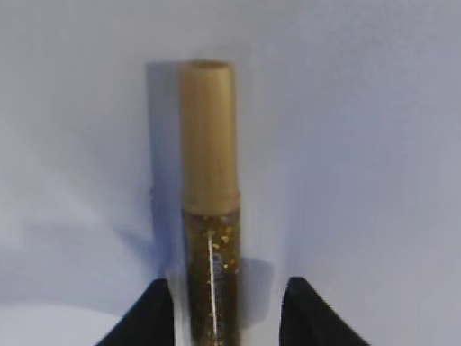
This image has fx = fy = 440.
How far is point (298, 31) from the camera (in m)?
0.096
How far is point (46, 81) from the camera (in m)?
0.095
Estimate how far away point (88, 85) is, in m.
0.096
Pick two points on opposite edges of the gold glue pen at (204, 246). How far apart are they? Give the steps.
Actual span ≈ 1.3 cm
Opposite edges: (185, 247), (239, 245)
Span in pixels = √((239 - 185)² + (247 - 245)²) = 54 px
